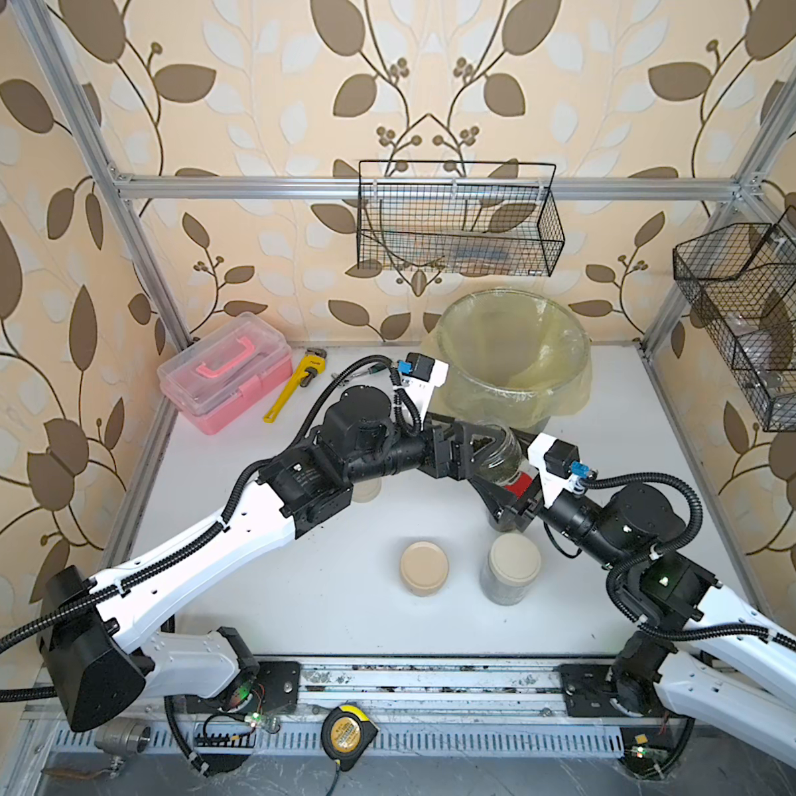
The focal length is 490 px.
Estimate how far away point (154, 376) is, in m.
1.027
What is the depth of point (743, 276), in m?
0.905
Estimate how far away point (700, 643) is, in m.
0.514
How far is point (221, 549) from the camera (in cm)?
45.8
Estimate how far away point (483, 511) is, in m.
0.948
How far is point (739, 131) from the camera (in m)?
0.861
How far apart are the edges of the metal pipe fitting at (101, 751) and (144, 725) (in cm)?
6.3
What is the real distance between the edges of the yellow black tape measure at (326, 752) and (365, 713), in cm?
7.1
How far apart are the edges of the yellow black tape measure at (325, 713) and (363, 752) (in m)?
0.072
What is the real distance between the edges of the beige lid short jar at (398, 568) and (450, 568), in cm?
8.5
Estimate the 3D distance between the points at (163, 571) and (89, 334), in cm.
65.3
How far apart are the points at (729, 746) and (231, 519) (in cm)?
79.9
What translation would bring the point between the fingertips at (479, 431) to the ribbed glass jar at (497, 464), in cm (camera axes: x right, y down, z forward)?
1.4, 3.7, -4.4
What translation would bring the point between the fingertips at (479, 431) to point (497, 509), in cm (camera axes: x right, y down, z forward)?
1.8, 9.8, -3.1
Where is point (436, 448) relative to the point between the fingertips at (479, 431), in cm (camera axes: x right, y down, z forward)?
-6.6, 1.4, -8.6
